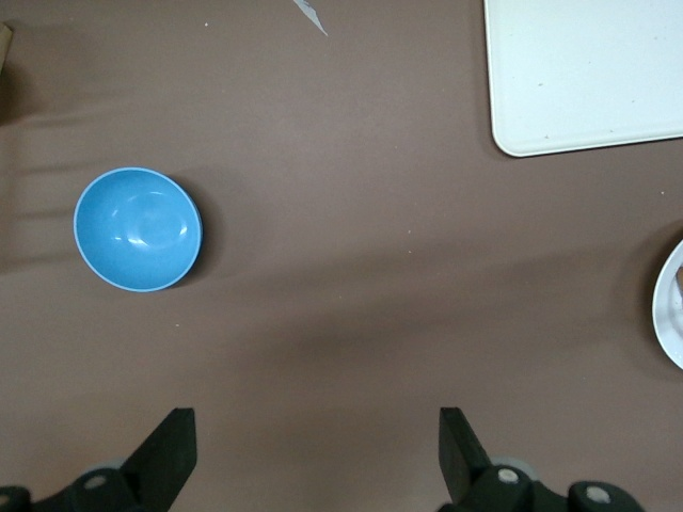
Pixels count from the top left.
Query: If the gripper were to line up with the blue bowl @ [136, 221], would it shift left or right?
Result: Left
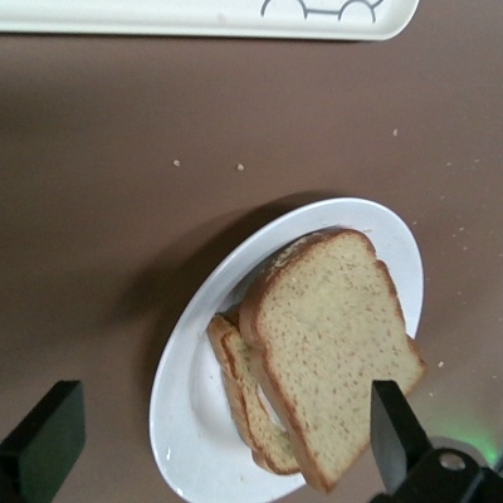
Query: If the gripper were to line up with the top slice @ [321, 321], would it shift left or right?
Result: Right
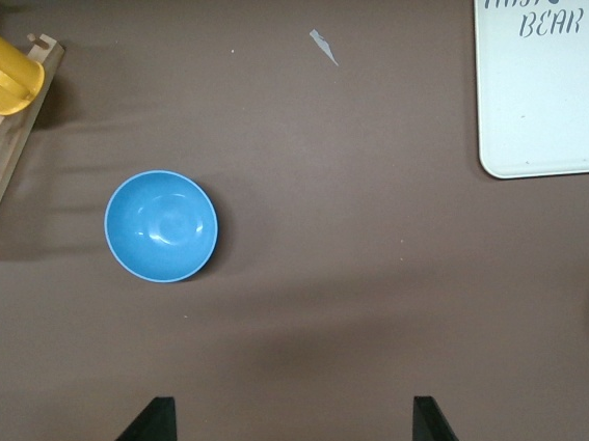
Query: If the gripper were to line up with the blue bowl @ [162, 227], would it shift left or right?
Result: Left
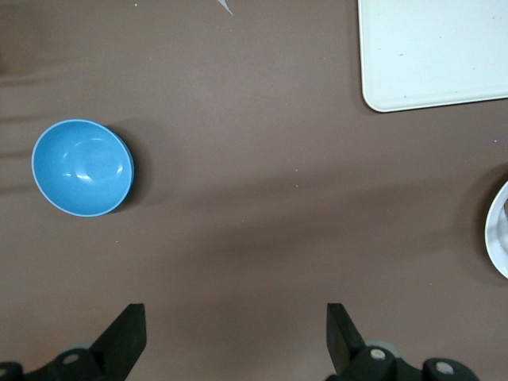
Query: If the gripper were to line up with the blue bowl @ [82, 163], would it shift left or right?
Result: Left
